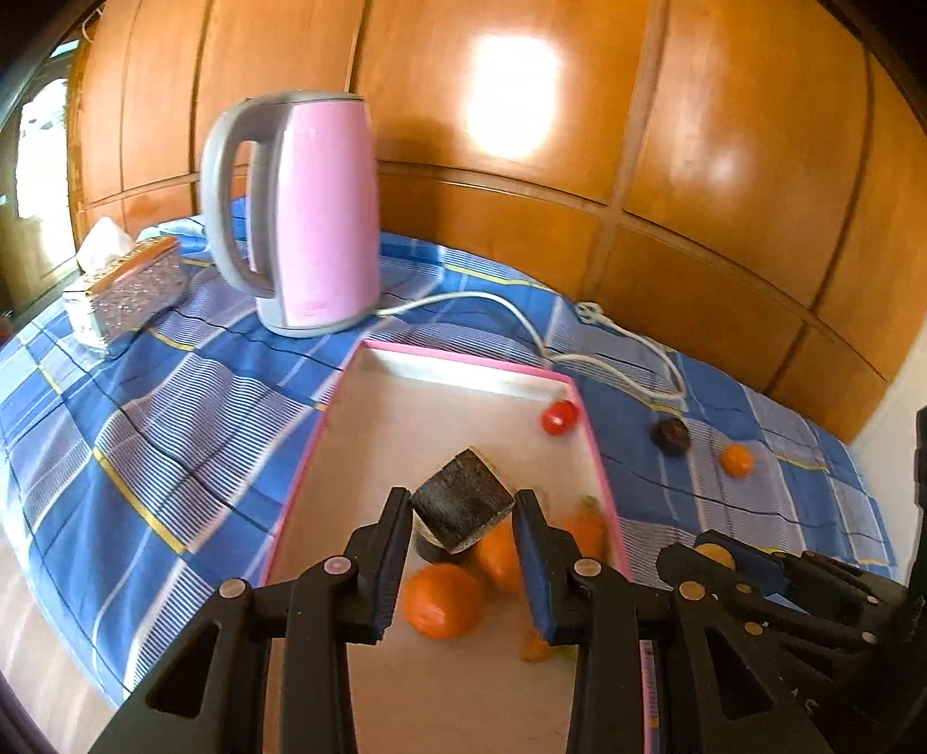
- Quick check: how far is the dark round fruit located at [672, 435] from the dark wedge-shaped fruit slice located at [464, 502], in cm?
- Straight line: 27.3 cm.
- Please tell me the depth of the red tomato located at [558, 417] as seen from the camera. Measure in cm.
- The red tomato located at [558, 417] sits about 26.8 cm away.
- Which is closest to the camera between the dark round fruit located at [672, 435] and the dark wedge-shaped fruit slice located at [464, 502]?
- The dark wedge-shaped fruit slice is nearer the lens.
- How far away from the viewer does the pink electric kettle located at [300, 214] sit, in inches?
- Somewhere near 9.8 in.
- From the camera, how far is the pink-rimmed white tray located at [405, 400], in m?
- 0.279 m or so.
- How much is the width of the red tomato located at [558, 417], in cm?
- It measures about 3.2 cm.
